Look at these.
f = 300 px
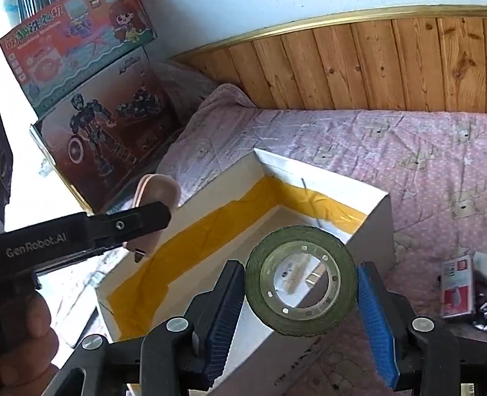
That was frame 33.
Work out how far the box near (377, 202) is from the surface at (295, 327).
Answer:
18.9cm
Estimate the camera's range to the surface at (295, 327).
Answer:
10.8cm
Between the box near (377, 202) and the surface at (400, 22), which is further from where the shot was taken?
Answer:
The surface at (400, 22)
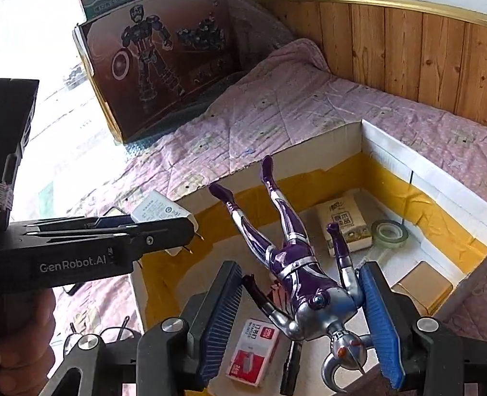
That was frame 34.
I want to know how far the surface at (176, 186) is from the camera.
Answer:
52.2cm
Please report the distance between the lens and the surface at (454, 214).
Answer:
24.2cm
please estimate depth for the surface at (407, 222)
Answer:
32.5cm
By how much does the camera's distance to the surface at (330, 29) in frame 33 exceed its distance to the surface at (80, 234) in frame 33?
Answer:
40.6cm
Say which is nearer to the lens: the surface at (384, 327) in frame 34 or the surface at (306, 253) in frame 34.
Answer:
The surface at (384, 327) in frame 34
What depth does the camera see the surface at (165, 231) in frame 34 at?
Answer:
18.0cm
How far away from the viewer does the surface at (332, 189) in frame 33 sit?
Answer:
32.9cm
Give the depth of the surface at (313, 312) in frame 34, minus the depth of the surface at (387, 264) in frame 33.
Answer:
-21.3cm
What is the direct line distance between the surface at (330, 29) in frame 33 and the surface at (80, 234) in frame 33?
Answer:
61.0cm
